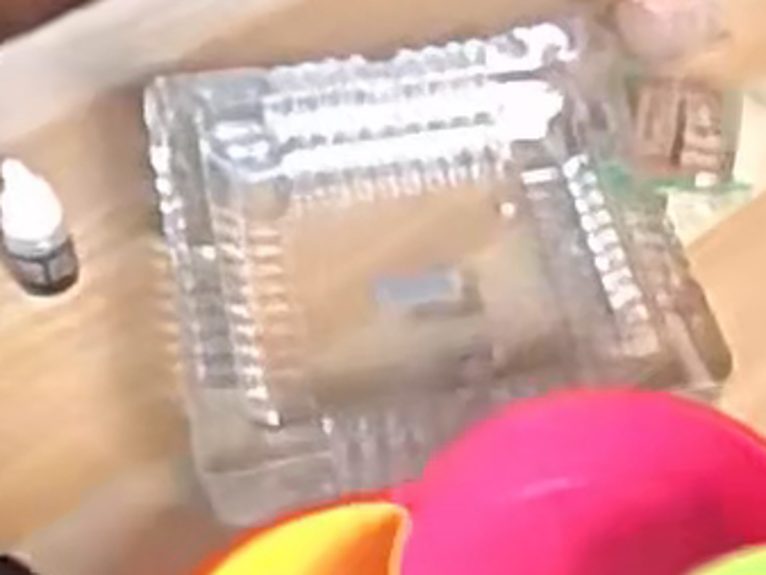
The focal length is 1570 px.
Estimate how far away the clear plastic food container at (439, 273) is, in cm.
56.1
